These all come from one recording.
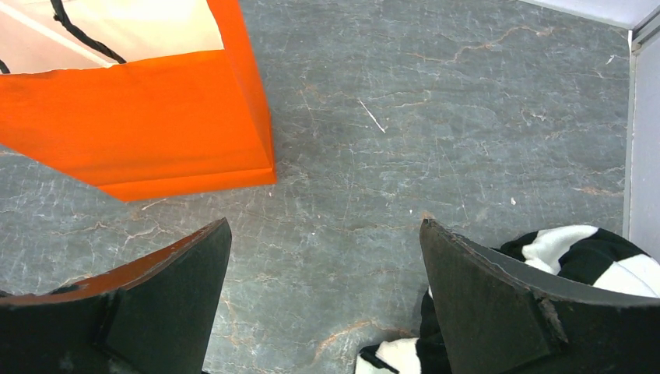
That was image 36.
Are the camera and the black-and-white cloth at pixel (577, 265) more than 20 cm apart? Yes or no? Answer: Yes
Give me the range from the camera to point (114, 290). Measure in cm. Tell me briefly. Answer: Maybe 7.1 cm.
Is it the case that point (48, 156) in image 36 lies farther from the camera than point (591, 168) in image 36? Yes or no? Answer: No
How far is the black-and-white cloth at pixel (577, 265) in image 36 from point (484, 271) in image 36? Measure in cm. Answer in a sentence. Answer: I get 37.0 cm.
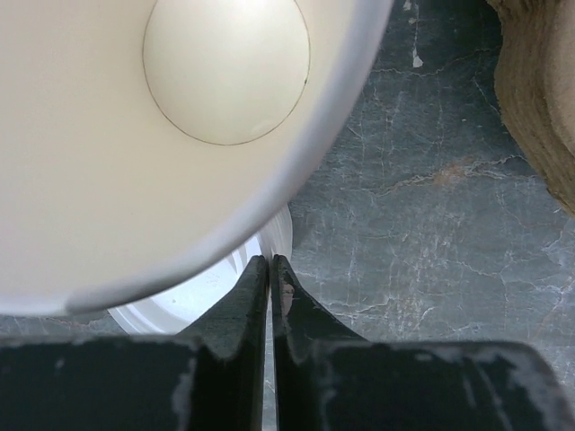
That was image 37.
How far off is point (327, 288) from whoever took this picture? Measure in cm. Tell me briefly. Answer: 21.6 cm or so.
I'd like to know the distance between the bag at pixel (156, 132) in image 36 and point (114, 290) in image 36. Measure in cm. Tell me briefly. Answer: Close to 24.3 cm.
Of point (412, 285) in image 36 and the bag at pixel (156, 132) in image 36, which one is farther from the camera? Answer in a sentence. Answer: Point (412, 285) in image 36 is further.
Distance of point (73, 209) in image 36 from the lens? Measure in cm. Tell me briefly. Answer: Somewhere near 44.3 cm.
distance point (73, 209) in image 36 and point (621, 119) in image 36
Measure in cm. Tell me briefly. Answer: Just about 79.9 cm.
